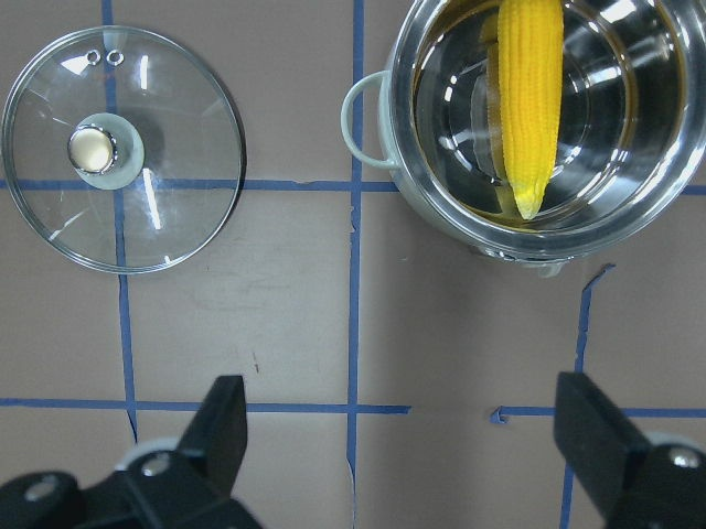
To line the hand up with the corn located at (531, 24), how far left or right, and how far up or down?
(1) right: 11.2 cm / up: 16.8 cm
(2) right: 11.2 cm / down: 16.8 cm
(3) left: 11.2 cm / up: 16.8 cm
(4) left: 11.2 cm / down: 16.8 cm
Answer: (1) right: 11.2 cm / up: 16.8 cm
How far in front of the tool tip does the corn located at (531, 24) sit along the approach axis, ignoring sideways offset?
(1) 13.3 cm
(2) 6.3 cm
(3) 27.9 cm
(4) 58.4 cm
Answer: (3) 27.9 cm
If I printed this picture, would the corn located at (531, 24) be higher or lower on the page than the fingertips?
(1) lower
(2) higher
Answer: (2) higher
